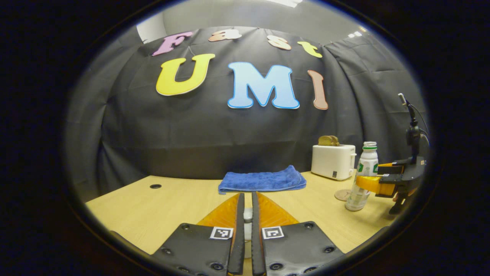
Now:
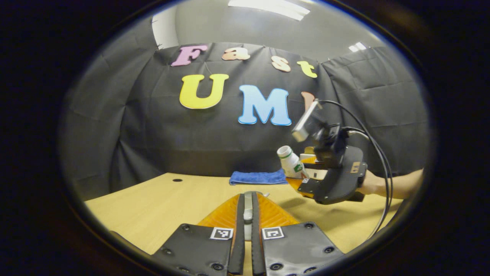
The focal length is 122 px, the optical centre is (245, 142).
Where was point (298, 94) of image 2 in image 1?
[304, 73]
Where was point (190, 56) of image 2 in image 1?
[172, 44]
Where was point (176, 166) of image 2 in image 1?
[158, 167]
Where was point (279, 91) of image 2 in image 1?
[280, 68]
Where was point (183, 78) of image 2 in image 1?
[163, 64]
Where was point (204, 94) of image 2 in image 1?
[184, 77]
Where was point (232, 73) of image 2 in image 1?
[220, 52]
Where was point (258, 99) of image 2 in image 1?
[253, 77]
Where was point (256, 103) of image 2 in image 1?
[251, 82]
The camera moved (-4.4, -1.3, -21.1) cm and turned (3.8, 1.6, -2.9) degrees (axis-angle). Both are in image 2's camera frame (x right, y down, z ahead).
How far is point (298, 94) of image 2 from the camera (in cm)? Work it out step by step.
In image 1: (304, 73)
Lens distortion: too large to triangulate
Depth by eye ≈ 89.6 cm
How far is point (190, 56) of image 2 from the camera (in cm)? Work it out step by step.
In image 1: (172, 44)
Lens distortion: too large to triangulate
Depth by eye ≈ 78.5 cm
